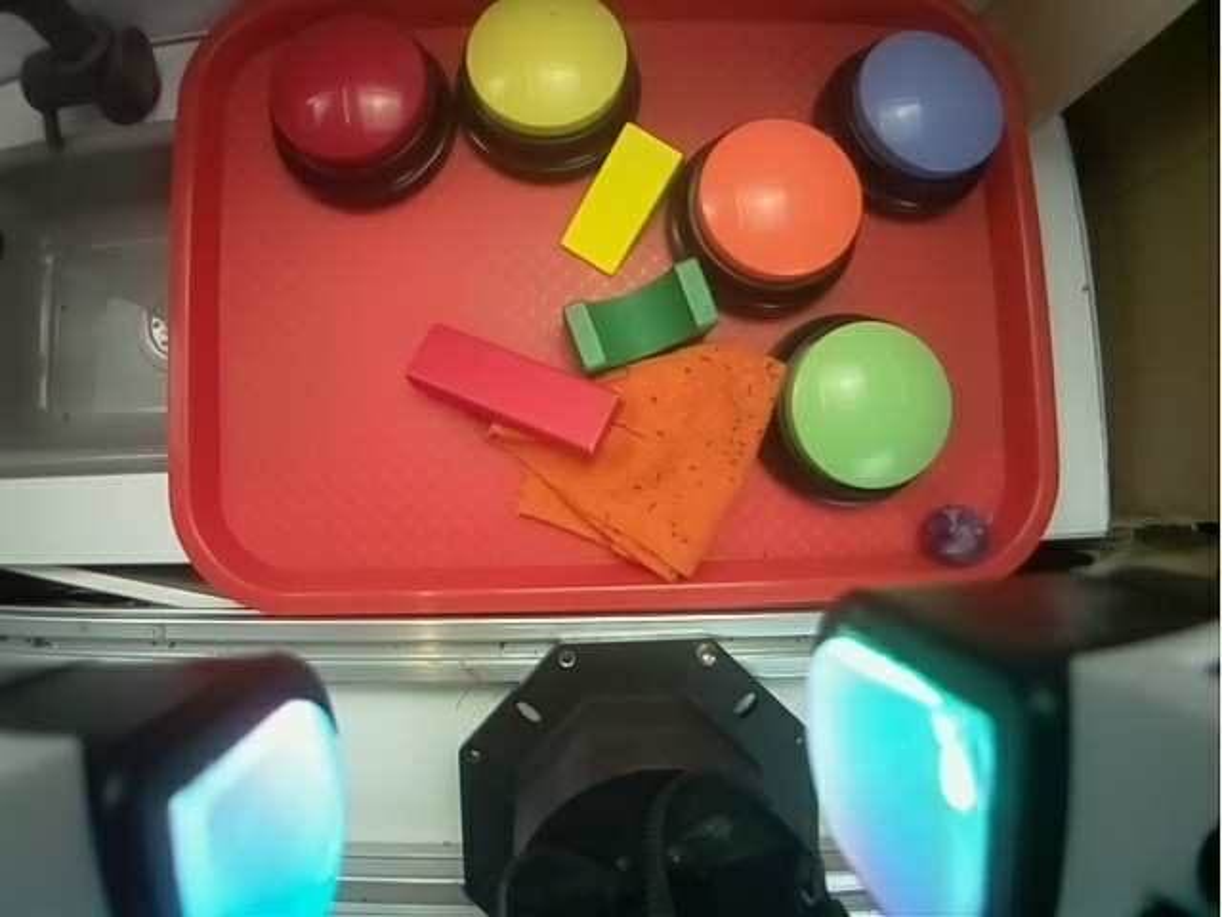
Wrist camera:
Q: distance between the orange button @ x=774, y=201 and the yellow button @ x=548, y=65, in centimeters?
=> The orange button @ x=774, y=201 and the yellow button @ x=548, y=65 sit about 11.0 centimeters from each other.
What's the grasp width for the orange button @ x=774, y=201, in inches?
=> The real width of the orange button @ x=774, y=201 is roughly 2.8 inches.
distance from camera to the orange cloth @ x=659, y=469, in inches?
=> Measured from the camera, the orange cloth @ x=659, y=469 is 10.6 inches away.
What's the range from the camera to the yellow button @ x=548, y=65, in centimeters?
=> The yellow button @ x=548, y=65 sits 25.6 centimeters from the camera.
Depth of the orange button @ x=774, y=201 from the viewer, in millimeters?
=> The camera sees the orange button @ x=774, y=201 at a depth of 256 millimeters.
